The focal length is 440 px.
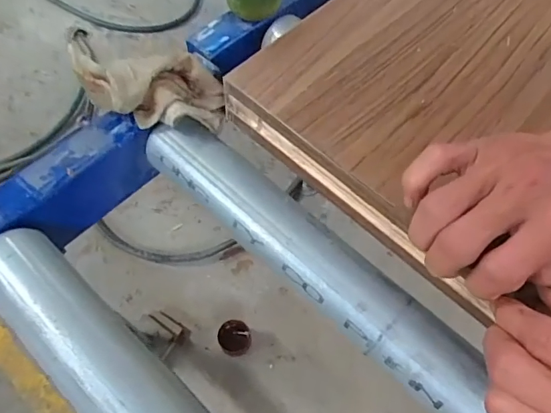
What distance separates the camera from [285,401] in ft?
2.728

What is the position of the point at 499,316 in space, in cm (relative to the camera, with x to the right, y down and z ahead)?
(13.0, 6.4, 25.3)

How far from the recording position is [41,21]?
1.266m

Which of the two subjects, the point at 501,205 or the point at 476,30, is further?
the point at 476,30

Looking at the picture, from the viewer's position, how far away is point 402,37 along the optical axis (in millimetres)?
365

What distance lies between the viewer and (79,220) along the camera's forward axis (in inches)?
16.19

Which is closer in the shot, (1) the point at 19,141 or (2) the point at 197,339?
(2) the point at 197,339

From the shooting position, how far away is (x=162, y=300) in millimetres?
899

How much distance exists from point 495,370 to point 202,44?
380 millimetres

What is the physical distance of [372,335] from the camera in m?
0.312

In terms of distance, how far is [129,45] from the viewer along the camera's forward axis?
4.082 feet

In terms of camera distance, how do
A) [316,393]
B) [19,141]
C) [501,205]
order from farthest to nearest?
[19,141]
[316,393]
[501,205]

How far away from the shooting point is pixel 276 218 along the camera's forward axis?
0.345m

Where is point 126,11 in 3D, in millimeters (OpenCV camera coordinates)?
(-449, -590, 1313)

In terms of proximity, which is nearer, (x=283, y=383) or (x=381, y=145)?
(x=381, y=145)

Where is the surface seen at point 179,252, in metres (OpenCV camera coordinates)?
(-0.213, 0.103, 0.968)

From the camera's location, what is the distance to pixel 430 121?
0.326 metres

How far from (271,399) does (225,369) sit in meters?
0.103

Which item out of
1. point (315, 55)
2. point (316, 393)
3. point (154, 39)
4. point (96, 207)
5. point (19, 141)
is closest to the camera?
point (315, 55)

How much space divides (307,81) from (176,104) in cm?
11.2

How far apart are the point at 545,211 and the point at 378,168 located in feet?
0.360

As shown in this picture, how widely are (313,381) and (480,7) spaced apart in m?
0.704

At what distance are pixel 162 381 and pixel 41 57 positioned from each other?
1.212 m
